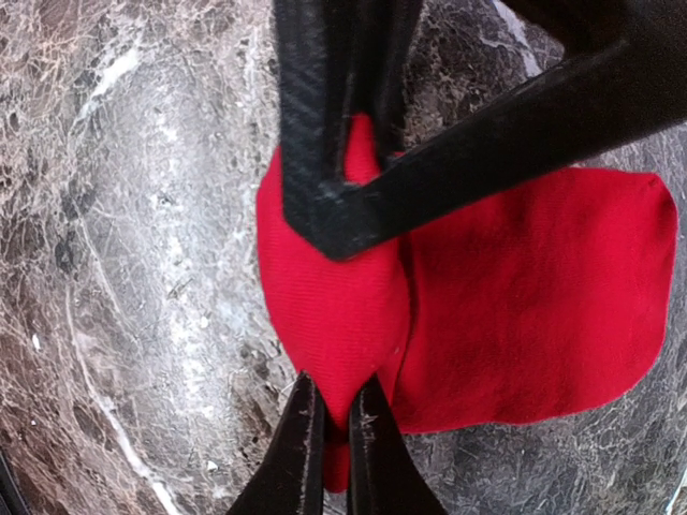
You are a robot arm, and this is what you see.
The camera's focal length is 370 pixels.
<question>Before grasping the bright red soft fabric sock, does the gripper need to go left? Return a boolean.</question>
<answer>false</answer>
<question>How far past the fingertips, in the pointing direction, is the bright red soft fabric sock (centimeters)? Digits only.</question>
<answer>2.5</answer>
